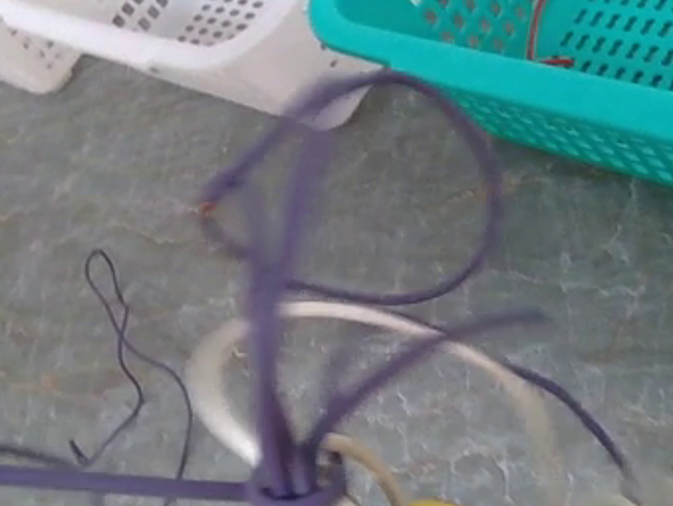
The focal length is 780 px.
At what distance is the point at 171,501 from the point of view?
361 mm

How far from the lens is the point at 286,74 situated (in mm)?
363

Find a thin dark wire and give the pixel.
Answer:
(124, 348)

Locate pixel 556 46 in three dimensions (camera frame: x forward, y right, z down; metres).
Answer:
(0.370, 0.107, -0.101)

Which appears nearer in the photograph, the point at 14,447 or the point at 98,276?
the point at 14,447

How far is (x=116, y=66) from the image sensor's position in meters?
0.56

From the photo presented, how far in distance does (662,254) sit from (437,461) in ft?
0.40

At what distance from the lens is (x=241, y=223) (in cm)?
41.3

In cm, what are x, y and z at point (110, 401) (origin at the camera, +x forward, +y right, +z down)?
(40.9, -11.6, 7.7)

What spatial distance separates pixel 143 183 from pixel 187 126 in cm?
4.5

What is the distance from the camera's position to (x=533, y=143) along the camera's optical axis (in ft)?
1.12

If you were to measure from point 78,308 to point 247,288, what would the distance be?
0.12 meters

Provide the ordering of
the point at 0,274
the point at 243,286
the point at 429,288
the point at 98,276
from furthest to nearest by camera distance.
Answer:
1. the point at 0,274
2. the point at 98,276
3. the point at 243,286
4. the point at 429,288

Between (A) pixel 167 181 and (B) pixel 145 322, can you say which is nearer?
(B) pixel 145 322

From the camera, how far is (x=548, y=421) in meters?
0.29

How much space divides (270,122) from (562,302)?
21.6 cm

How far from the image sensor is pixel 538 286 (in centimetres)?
32.0

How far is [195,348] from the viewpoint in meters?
0.40
